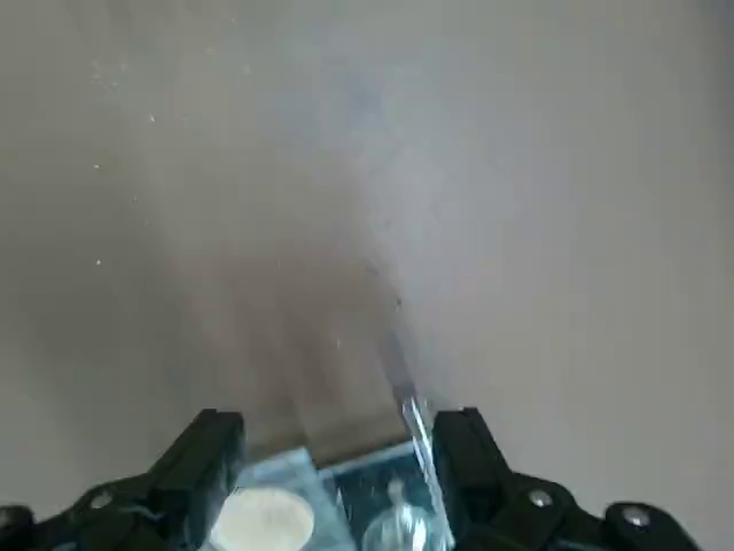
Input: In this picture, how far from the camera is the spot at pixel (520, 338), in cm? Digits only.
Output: 35
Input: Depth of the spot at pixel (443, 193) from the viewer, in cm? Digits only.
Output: 34
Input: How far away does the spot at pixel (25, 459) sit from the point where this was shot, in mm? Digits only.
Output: 365
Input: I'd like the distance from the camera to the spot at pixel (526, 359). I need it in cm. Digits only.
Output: 35
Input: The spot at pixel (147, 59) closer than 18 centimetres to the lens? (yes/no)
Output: no
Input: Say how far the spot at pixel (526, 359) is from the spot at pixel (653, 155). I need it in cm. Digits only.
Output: 18
